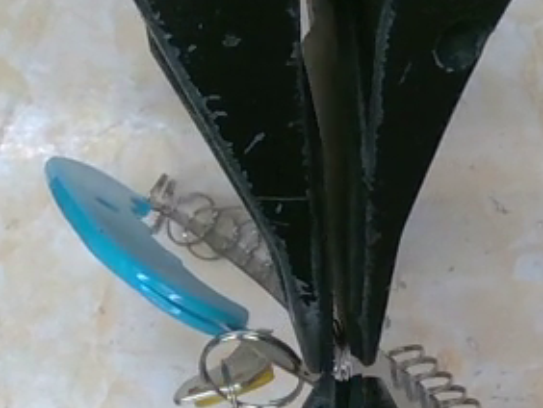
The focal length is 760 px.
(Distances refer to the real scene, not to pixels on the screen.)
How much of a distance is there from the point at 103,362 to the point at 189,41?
0.804 feet

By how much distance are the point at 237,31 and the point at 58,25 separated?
0.238 meters

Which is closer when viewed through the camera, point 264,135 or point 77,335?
point 264,135

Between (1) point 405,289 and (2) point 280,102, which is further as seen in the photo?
(1) point 405,289

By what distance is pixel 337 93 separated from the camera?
0.384 feet

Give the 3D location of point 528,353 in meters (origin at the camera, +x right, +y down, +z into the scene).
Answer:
(0.114, 0.066, 0.319)

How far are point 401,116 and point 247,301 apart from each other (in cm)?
21.5

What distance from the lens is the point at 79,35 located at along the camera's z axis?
0.312 metres

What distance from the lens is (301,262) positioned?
0.418 ft

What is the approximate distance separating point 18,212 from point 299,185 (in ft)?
0.729

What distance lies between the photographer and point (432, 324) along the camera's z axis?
1.043 feet

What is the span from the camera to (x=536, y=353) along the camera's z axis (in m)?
0.320

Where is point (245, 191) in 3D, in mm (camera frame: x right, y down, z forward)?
(-4, -2, 116)

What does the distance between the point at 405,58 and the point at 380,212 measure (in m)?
0.030

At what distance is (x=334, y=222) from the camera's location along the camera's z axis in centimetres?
13.3

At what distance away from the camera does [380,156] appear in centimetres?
11.3

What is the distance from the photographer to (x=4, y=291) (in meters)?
0.313

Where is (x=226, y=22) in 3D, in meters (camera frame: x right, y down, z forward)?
(-0.005, -0.020, 0.090)

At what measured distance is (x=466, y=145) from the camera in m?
0.317
